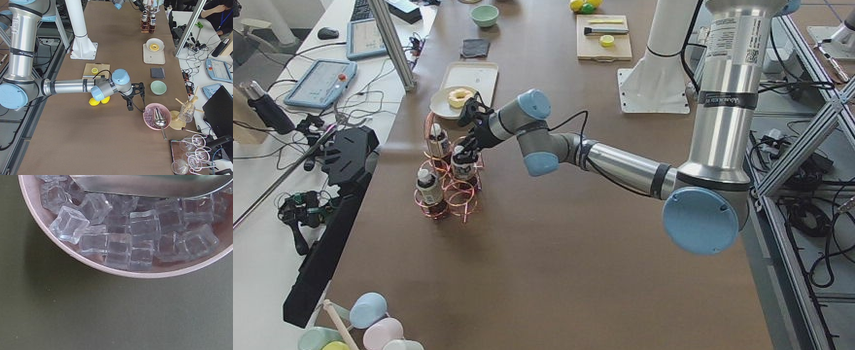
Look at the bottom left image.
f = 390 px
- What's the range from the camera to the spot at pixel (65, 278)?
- 37.7 centimeters or so.
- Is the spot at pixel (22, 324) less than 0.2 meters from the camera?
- no
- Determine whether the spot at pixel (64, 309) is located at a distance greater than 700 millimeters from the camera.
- no
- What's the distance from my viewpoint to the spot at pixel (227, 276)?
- Depth: 38.8 centimeters.
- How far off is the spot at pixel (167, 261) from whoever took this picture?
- 33.9 centimeters or so.
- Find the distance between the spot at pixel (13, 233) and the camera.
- Approximately 38.2 centimeters.
